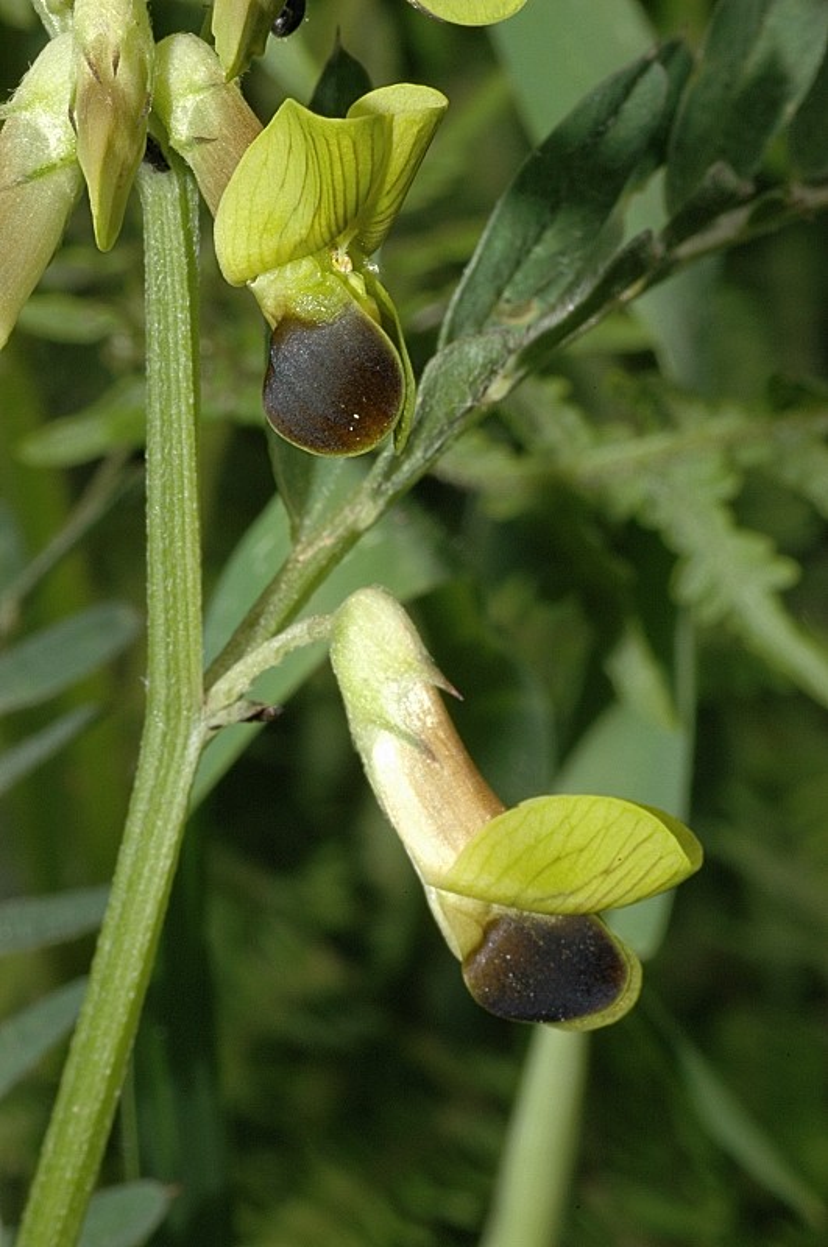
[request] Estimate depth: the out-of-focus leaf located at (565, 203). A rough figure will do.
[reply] 12 centimeters.
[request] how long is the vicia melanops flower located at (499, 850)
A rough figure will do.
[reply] 2 centimeters.
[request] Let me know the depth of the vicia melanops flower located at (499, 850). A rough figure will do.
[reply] 10 centimeters.
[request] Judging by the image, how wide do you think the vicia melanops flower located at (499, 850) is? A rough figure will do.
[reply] 1 centimeter.
